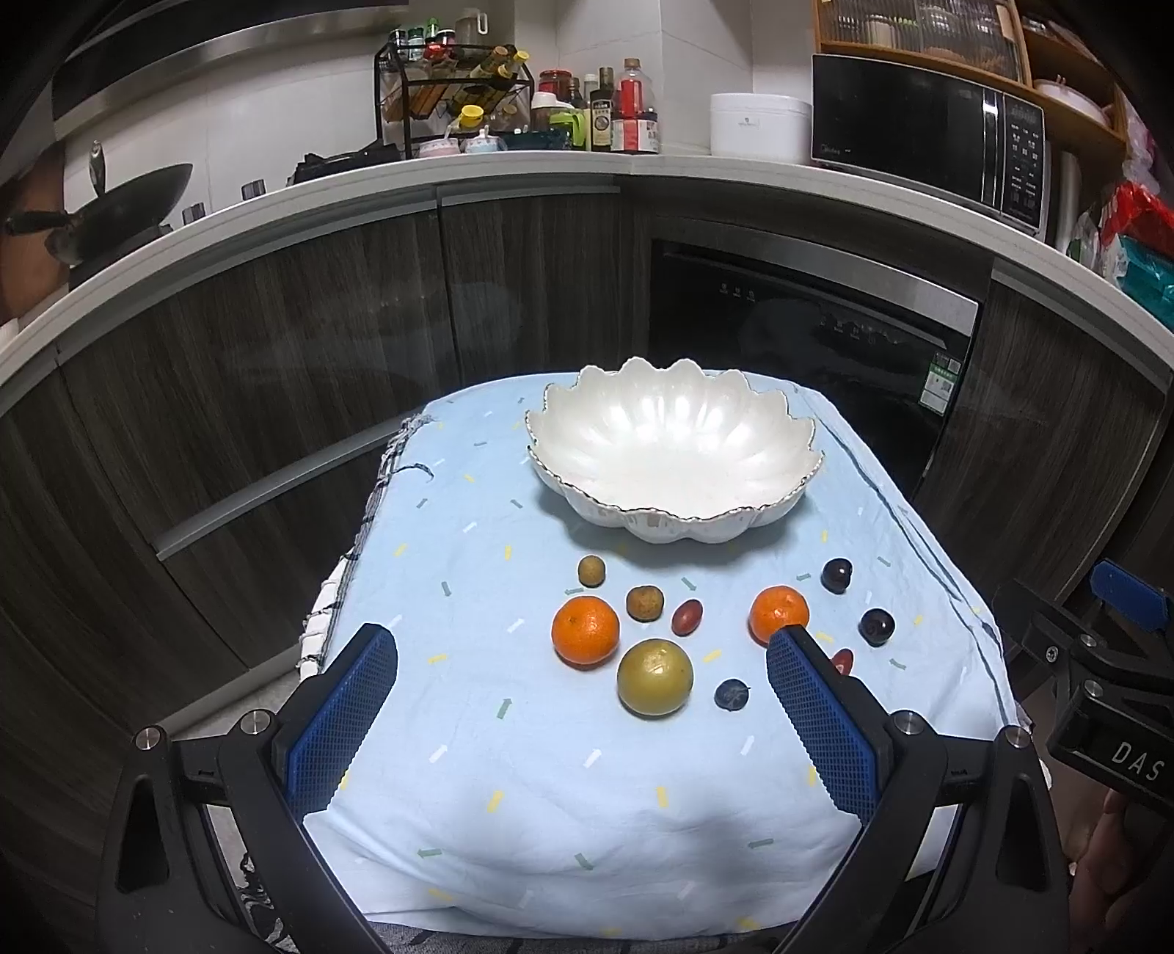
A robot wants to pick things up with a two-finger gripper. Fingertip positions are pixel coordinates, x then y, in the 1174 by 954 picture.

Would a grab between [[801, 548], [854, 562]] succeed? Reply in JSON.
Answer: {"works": false, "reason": "misses"}

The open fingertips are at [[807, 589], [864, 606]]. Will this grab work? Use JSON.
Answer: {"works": false, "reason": "misses"}

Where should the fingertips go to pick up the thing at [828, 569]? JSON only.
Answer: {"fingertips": [[812, 565], [858, 591]]}

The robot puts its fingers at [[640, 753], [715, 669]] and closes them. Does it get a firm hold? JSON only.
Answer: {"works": false, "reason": "slips"}

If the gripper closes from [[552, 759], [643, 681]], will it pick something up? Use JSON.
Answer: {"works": false, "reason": "finger_hits_object"}

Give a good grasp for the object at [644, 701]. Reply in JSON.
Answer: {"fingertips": [[601, 677], [705, 698]]}

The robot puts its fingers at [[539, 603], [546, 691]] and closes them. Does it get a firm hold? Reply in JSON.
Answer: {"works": false, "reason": "slips"}

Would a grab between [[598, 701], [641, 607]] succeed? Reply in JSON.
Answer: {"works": false, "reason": "slips"}

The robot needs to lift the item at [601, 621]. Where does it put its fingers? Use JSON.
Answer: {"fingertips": [[529, 645], [642, 630]]}

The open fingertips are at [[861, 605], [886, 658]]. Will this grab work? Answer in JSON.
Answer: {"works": true}

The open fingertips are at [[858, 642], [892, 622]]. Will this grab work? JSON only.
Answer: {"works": true}

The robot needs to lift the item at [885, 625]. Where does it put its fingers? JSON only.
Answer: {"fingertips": [[851, 611], [896, 649]]}

